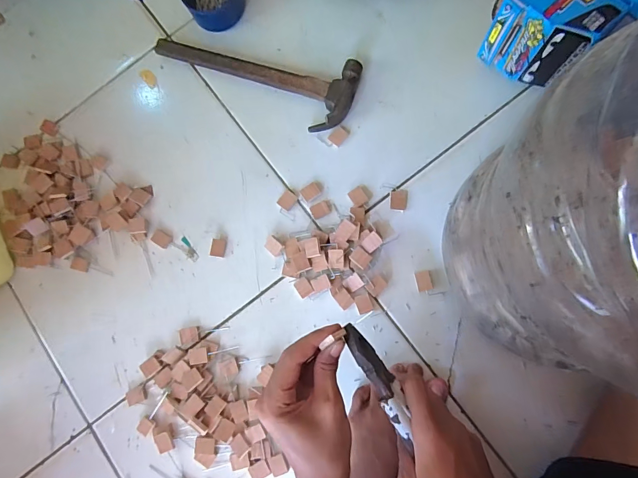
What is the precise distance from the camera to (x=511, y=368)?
449mm

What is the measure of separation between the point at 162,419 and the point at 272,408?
0.247 metres

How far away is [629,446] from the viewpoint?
332mm

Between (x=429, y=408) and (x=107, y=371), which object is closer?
(x=429, y=408)

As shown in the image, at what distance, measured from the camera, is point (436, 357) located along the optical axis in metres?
0.453

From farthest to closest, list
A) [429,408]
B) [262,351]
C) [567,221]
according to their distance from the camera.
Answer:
[262,351] → [429,408] → [567,221]

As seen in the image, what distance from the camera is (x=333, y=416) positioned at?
0.307 meters

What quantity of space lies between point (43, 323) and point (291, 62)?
0.507 metres

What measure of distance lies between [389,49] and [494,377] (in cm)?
46.4

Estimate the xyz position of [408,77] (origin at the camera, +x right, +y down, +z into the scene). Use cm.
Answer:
(12.5, -22.2, 52.1)

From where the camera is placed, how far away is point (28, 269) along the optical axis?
528mm

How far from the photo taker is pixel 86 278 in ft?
1.703

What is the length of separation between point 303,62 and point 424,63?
0.561ft

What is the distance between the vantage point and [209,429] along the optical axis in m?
0.454

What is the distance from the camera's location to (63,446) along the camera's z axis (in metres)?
0.479

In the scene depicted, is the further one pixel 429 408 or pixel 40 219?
pixel 40 219

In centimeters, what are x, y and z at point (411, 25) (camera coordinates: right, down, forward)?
(13.2, -30.4, 53.9)

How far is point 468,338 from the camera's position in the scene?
18.15 inches

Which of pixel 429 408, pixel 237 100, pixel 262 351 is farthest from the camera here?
pixel 237 100

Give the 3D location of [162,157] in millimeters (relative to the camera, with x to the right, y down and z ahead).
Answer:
(-224, -116, 542)

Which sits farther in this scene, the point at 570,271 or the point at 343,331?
the point at 343,331

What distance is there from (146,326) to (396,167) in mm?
400

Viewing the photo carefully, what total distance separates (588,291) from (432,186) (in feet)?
1.042
